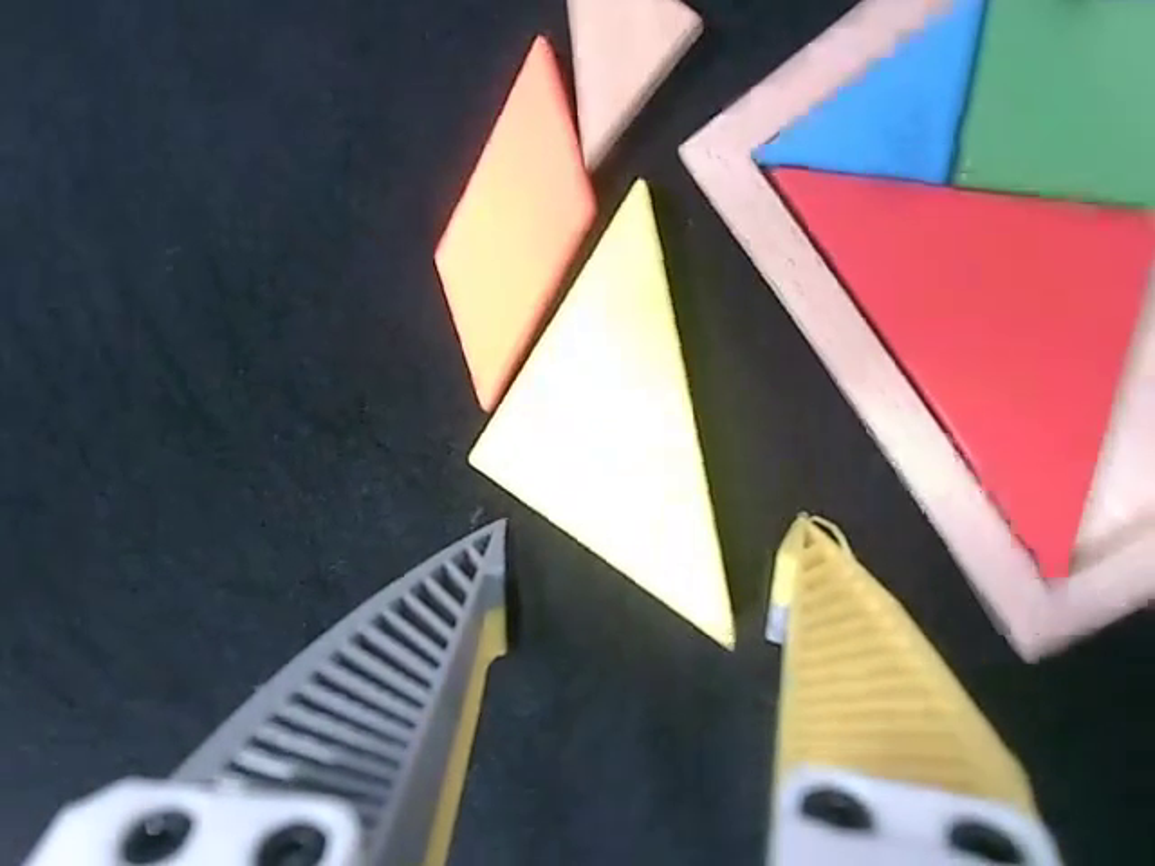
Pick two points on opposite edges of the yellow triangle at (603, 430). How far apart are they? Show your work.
Actual size ≈ 5.0 cm
Edge pixels: (469, 457), (694, 412)
Apparent size = √((694 - 469)² + (457 - 412)²) = 229 px
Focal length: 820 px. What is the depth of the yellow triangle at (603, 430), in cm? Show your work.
Distance from the camera = focal length × actual size / apparent size = 820 × 5.0 / 229 = 17.9 cm
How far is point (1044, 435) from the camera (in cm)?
15.2
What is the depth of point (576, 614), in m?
0.18
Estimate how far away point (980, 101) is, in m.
0.15
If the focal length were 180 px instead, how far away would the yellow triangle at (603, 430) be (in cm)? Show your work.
Distance from the camera = focal length × actual size / apparent size = 180 × 5.0 / 229 = 3.9 cm
